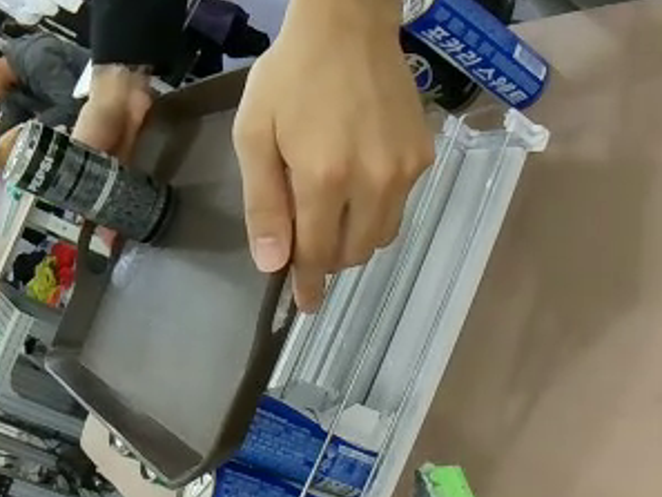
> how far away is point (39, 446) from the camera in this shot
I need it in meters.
2.643 meters or so.
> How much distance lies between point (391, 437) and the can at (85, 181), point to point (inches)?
12.4 inches or so.
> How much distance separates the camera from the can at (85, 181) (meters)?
Roughly 0.632 meters.
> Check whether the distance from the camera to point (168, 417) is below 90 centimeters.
Yes
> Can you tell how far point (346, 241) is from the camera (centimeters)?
I'd say 41.8 centimeters.
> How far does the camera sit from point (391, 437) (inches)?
About 23.8 inches.
